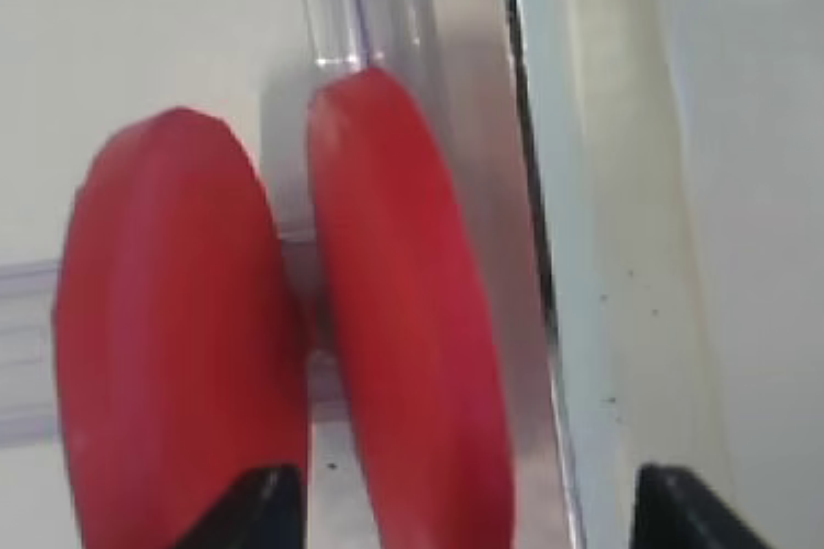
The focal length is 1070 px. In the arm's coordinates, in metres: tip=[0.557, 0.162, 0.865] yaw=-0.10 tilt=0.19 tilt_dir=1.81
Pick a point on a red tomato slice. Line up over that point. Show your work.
Red tomato slice: at (420, 370)
Going straight down, the gripper lands at: (469, 502)
Offset right in the image ≈ -0.005 m
Offset up in the image ≈ 0.015 m
Image right, in the arm's axes = (cos(yaw), sin(yaw)) = (cos(-0.10), sin(-0.10)) = (0.995, -0.100)
Image up, in the arm's axes = (-sin(yaw), cos(yaw)) = (0.100, 0.995)
Move = offset right × image right + offset up × image up = -0.005 × (0.995, -0.100) + 0.015 × (0.100, 0.995) = (-0.003, 0.015) m
Target = tip + move = (0.557, 0.162) + (-0.003, 0.015) = (0.554, 0.177) m
Length of the move = √((-0.003)² + 0.015²) = 0.015 m
Lined up to begin with (within 0.02 m)? 0.015 < 0.02, so yes
